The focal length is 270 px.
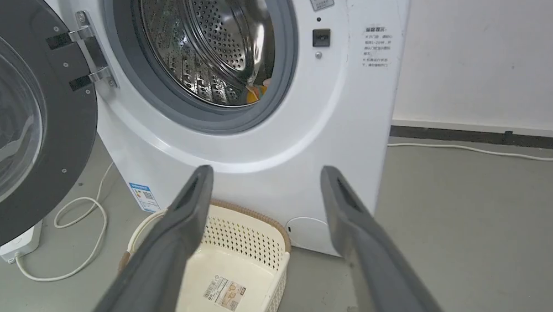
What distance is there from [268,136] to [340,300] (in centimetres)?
36.7

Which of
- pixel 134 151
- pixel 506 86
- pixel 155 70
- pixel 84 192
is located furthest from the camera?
pixel 84 192

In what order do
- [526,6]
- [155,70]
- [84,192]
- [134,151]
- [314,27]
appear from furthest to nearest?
[84,192] → [526,6] → [134,151] → [155,70] → [314,27]

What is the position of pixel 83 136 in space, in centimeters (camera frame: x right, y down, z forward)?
(-36.1, -3.7, 47.9)

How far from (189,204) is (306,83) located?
343mm

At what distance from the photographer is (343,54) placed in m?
0.356

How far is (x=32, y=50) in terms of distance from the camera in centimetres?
38.4

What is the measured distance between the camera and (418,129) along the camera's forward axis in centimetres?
92.5

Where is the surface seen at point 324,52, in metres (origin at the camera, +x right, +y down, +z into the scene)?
(0.062, -0.137, 0.365)

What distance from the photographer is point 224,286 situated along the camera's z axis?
1.930ft

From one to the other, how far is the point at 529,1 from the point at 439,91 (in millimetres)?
285

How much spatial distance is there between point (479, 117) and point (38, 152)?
1.093 meters

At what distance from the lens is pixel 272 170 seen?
49.7cm

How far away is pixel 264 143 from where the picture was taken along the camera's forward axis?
1.601 feet

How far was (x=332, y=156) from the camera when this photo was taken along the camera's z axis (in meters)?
0.436

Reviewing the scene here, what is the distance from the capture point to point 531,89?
2.519ft

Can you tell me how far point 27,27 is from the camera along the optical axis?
1.225 ft

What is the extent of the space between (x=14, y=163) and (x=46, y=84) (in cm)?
13.5

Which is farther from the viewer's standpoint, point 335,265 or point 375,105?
point 335,265

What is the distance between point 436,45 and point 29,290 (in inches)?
49.57

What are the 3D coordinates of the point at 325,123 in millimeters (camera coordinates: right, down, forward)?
(72, -47, 407)

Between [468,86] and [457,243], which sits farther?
[468,86]

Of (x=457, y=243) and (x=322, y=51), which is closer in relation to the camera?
(x=322, y=51)
